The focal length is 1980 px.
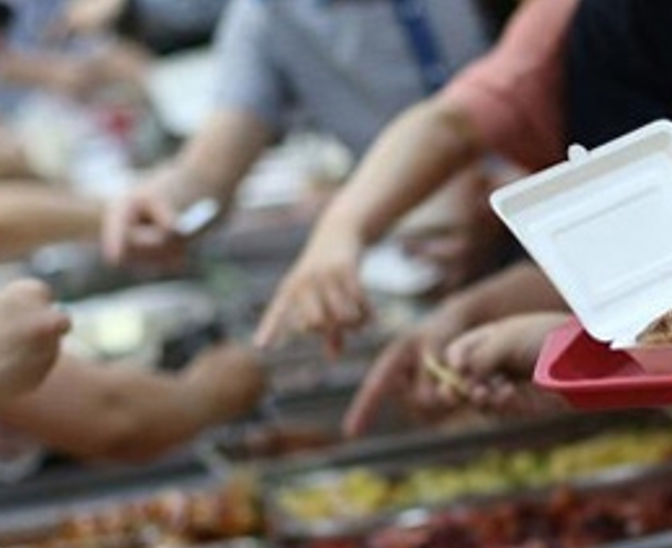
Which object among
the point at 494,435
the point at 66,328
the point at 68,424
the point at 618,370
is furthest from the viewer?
the point at 494,435

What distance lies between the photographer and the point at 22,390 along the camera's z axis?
241 cm

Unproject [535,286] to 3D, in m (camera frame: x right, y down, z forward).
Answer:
(0.31, 0.02, 3.03)

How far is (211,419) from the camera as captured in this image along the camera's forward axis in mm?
3609

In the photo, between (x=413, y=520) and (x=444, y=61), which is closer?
(x=413, y=520)

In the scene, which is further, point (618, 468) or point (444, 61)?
point (444, 61)

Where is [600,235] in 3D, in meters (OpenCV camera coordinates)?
(0.25, -0.04, 1.88)

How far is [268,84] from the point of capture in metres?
4.56

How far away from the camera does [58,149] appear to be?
8.17m

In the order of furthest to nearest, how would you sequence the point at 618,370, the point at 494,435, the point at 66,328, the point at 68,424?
1. the point at 494,435
2. the point at 68,424
3. the point at 66,328
4. the point at 618,370

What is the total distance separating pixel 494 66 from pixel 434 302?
1.11 meters

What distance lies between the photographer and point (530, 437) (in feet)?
12.6

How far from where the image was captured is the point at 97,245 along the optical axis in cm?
567

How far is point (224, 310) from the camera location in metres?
5.19

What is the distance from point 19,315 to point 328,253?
847mm

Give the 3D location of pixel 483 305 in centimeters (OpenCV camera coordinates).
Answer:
(23, 5, 308)

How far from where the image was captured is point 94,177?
8070 millimetres

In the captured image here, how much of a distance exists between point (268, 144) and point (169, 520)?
122 centimetres

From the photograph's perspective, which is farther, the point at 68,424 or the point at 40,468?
the point at 40,468

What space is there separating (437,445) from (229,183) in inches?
39.0

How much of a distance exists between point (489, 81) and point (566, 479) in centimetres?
72

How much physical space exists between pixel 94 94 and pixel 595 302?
8.04 metres

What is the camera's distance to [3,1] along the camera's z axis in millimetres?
6210
